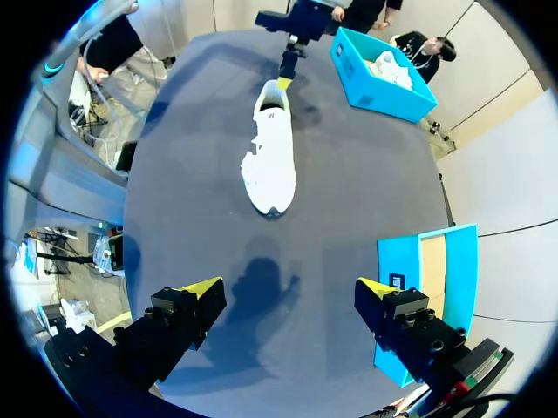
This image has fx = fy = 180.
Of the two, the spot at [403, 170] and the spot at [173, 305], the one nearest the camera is the spot at [173, 305].
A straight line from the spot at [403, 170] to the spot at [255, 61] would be 61.7 centimeters long.
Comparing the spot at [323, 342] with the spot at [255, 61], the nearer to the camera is the spot at [323, 342].
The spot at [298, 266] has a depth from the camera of 37.5 centimeters.
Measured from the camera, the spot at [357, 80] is 40.4 centimeters away.
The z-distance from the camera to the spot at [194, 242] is 35.3 centimeters.
